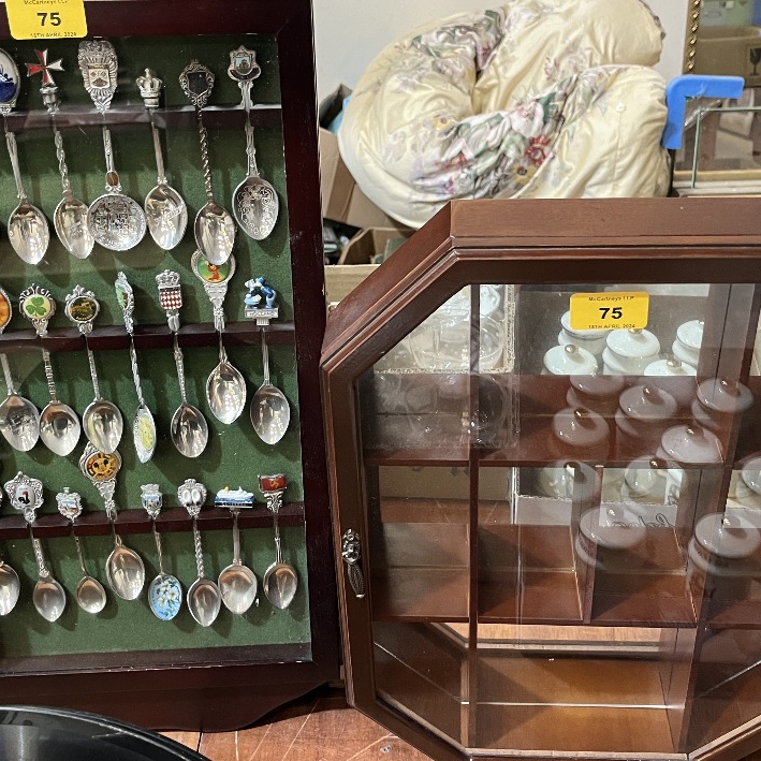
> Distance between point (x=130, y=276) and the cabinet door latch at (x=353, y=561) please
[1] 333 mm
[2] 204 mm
[2]
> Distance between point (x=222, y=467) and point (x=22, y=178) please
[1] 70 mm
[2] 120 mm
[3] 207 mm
[3]
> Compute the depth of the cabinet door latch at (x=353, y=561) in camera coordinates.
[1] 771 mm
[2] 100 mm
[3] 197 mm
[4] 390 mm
[1]
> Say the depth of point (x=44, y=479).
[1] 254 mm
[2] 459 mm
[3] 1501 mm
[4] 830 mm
[4]
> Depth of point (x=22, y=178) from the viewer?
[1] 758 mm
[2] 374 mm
[1]
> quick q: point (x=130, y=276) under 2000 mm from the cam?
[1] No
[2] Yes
[2]
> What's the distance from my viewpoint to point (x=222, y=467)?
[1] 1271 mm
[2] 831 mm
[2]
